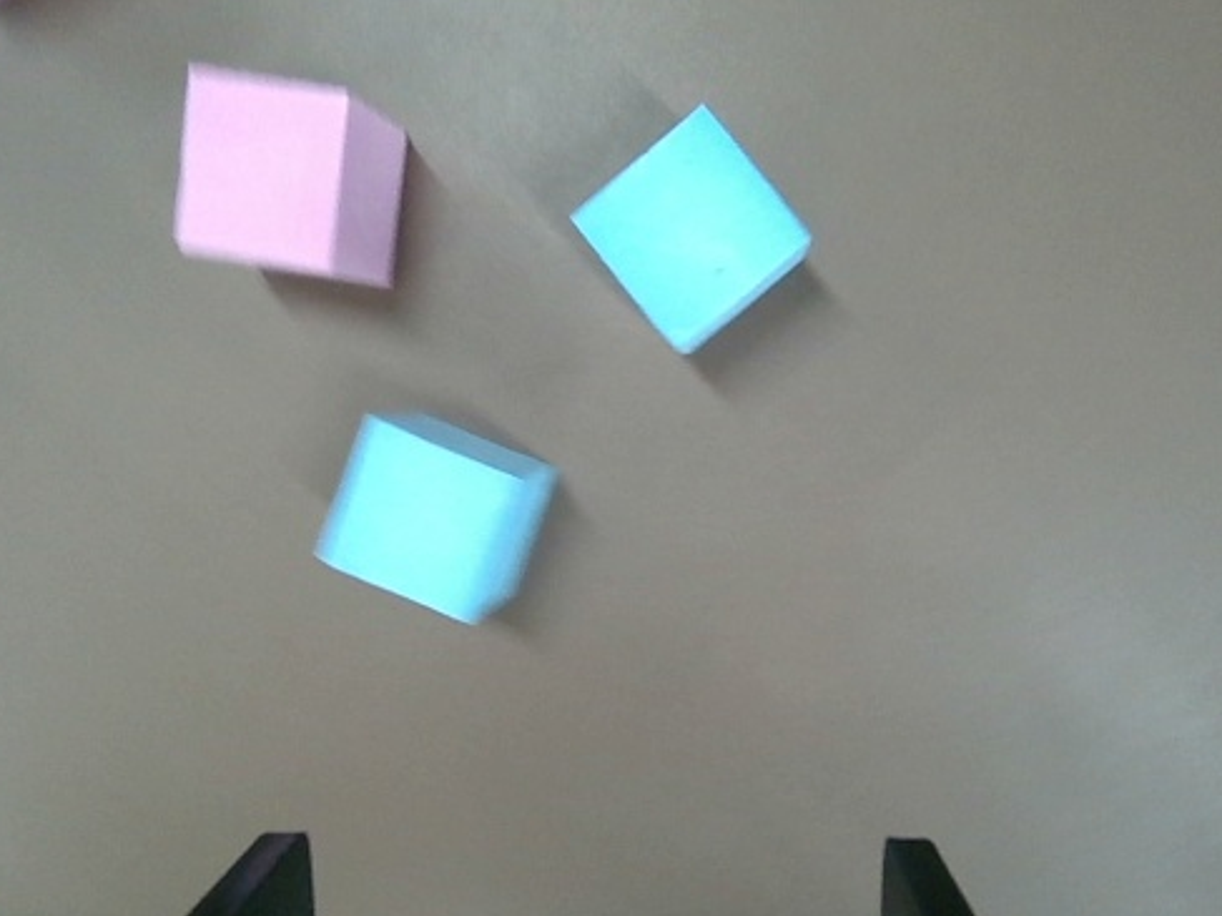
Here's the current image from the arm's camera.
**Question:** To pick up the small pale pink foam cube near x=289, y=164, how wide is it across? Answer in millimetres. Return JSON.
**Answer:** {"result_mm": 80}

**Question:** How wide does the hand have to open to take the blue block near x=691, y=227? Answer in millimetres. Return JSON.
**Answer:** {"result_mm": 60}

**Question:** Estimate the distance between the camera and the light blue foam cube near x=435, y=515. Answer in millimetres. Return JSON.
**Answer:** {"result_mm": 360}

